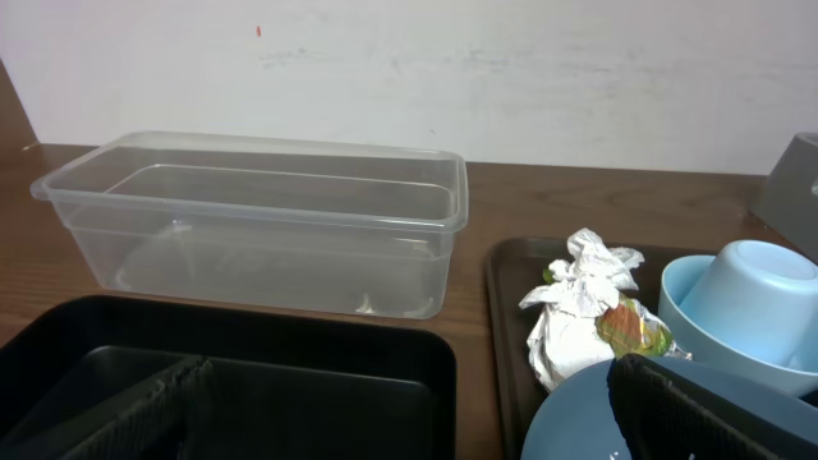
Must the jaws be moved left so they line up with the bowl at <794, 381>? no
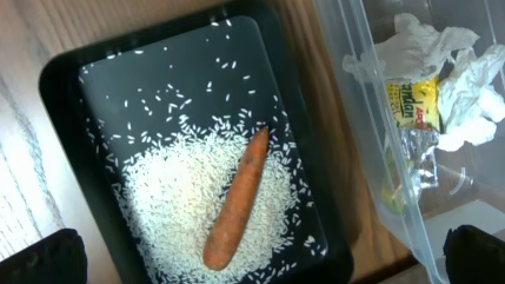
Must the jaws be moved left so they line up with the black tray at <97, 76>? yes
